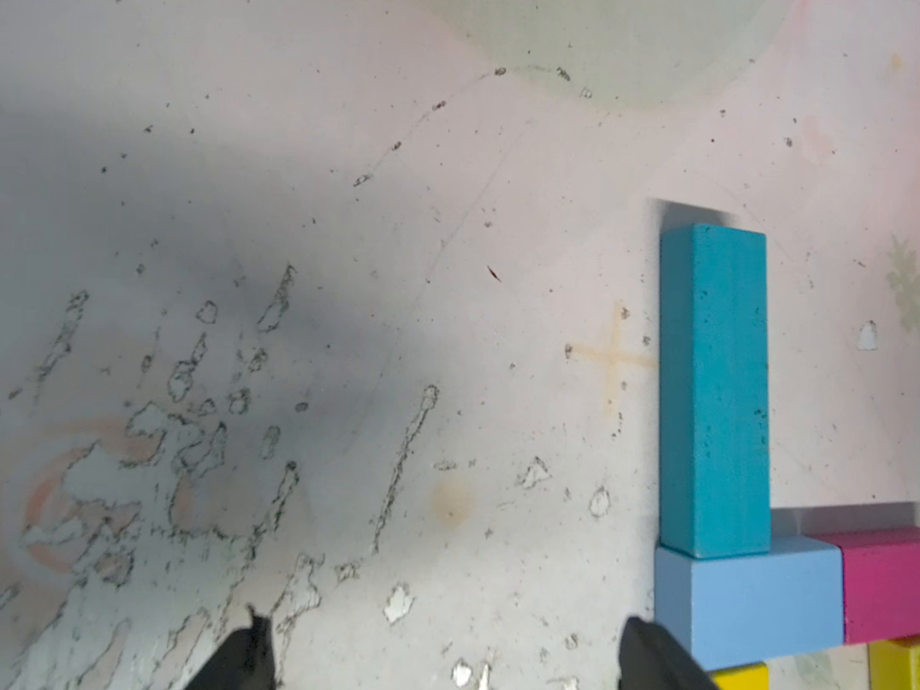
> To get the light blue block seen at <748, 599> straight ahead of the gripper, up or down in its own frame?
down
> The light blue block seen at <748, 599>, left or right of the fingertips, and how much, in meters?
right: 0.084 meters
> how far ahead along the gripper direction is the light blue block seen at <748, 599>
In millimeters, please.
46 millimeters
